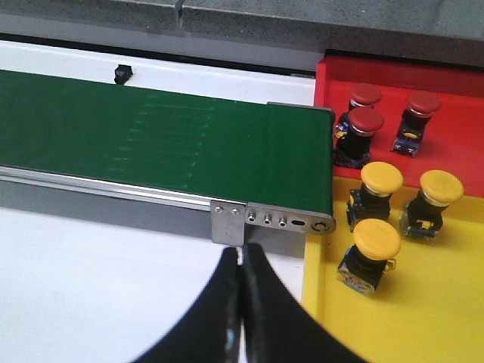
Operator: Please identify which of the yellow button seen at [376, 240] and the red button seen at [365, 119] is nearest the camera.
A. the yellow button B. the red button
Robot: A. the yellow button
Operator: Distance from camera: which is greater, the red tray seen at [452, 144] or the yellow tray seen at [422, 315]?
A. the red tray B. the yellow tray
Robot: A. the red tray
